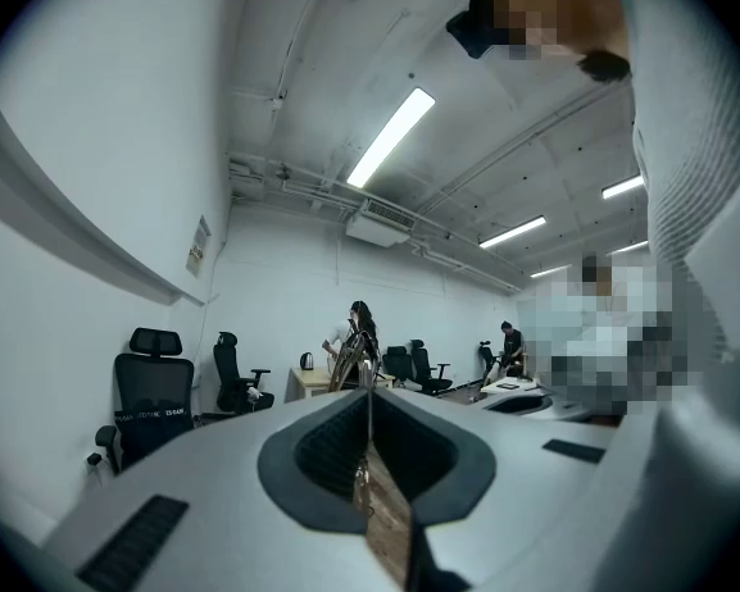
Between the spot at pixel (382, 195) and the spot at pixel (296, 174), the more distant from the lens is the spot at pixel (382, 195).
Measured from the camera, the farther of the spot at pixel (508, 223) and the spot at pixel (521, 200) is the spot at pixel (508, 223).
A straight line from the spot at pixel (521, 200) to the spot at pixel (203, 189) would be 4.76 m long.
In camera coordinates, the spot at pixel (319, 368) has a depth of 2.52 m.
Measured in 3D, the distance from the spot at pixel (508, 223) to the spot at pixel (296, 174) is 4.32 m.
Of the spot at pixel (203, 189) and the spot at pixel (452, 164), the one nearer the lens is the spot at pixel (203, 189).
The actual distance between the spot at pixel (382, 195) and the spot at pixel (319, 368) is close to 2.92 m.
